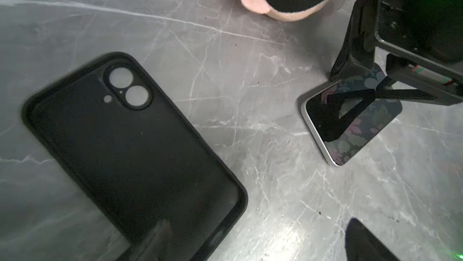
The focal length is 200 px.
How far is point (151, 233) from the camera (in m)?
0.075
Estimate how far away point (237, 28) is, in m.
0.215
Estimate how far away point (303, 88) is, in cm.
22.3
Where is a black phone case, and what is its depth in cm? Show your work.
Pixel: (135, 155)
Opposite edges: (66, 76), (215, 247)
Span in pixels = √((215 - 66)² + (247 - 76)²) = 227 px
Real span ≈ 15.7 cm
Distance = focal length × real span / span in pixels = 200 × 15.7 / 227 = 13.8 cm
